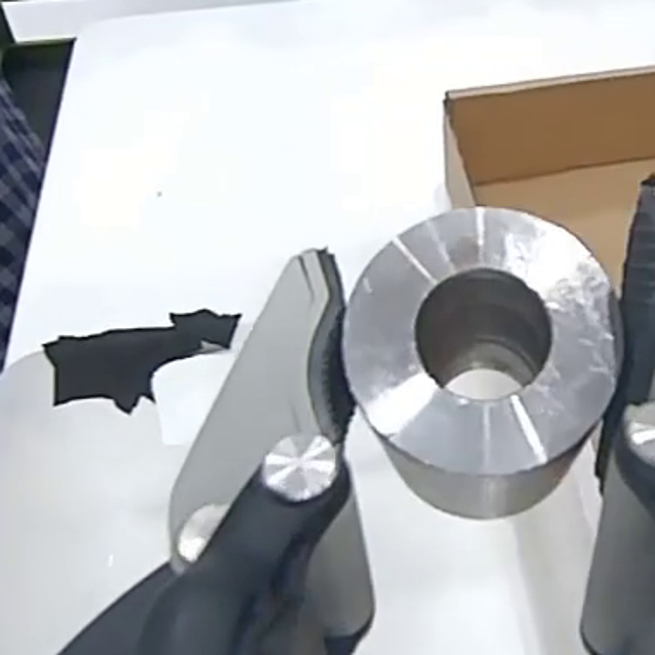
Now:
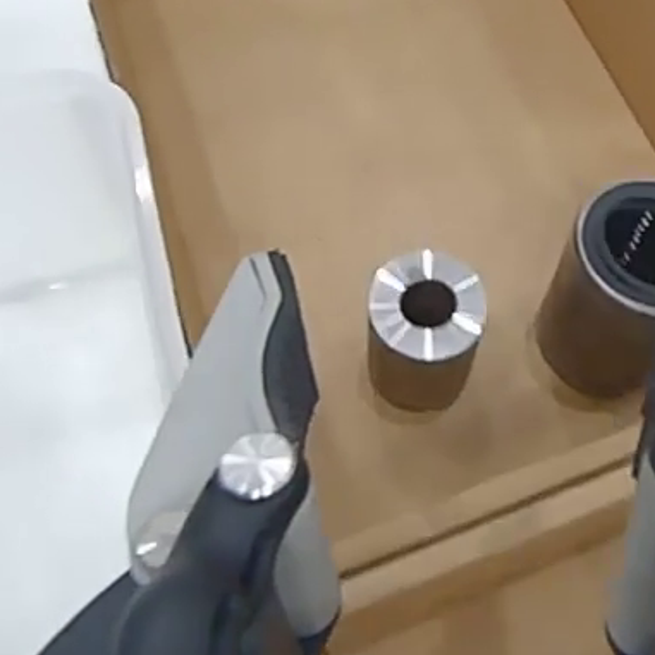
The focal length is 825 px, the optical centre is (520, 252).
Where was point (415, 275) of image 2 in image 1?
out of view
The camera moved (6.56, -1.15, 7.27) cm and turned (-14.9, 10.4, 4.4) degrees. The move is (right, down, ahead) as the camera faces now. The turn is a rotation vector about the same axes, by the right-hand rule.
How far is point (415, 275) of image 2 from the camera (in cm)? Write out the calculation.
Same point in image 1: out of view, so can't triangulate
Depth ≈ 26.5 cm
